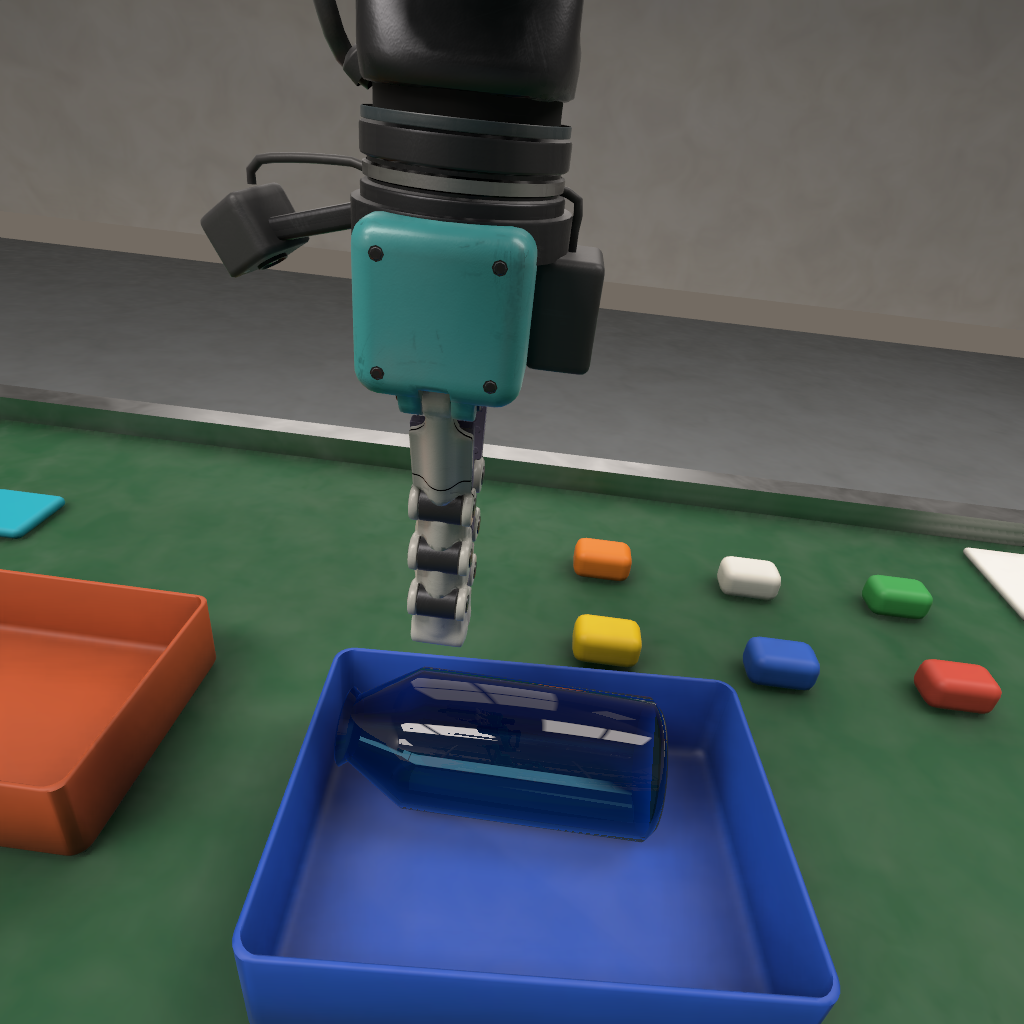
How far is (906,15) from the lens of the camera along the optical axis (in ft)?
15.644

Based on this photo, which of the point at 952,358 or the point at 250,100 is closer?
the point at 952,358

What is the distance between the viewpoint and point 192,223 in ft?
19.353

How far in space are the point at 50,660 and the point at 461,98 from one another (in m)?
0.412

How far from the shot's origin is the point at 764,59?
4.965 metres

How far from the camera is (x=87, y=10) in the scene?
16.970ft

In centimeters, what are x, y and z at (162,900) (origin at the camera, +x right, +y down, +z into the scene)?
(-15.8, 17.5, 30.3)

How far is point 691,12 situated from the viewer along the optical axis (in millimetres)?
4863

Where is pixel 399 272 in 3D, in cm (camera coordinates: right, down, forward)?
(-3.1, -6.6, 18.4)

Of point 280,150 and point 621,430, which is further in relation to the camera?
point 280,150

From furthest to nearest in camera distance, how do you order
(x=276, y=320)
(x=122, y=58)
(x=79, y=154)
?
(x=79, y=154)
(x=122, y=58)
(x=276, y=320)

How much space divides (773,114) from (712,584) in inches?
229.13

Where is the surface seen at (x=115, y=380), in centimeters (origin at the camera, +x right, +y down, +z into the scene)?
(-174.6, -57.9, 295.7)

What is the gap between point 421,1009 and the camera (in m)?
0.245

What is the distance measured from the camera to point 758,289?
5.773m

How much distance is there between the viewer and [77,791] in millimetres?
302

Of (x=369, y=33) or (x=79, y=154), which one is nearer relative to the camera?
(x=369, y=33)

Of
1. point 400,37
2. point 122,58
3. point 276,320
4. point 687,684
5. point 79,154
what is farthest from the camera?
point 79,154

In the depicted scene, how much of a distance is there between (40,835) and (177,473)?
386 mm

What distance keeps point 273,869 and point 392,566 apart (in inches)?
11.16

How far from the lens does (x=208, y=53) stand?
5.247 m

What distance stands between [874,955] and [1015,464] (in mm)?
3568

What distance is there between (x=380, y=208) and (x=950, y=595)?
0.590 m
